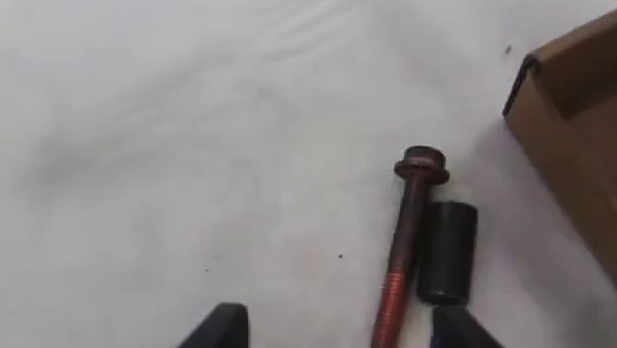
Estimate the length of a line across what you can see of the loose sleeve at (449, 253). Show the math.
Real size ≈ 1.8 cm
Edges: (421, 250), (473, 256)
Size in the image = √((473 − 421)² + (256 − 250)²) = 52 px
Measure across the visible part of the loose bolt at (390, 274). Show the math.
Real size ≈ 7.2 cm
Edges: (370, 343), (428, 148)
Size in the image = √((428 − 370)² + (343 − 148)²) = 203 px
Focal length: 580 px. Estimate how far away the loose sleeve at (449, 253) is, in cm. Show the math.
Depth = focal length × real size / size in the image = 580 × 1.8 / 52 = 20.1 cm
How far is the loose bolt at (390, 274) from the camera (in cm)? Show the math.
Depth = focal length × real size / size in the image = 580 × 7.2 / 203 = 20.6 cm
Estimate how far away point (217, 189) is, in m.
0.229
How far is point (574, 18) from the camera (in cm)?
24.9
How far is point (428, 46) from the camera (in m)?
0.248
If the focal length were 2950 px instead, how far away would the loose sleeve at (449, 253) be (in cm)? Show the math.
Depth = focal length × real size / size in the image = 2950 × 1.8 / 52 = 102.1 cm
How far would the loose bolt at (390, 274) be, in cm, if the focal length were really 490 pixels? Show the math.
Depth = focal length × real size / size in the image = 490 × 7.2 / 203 = 17.4 cm
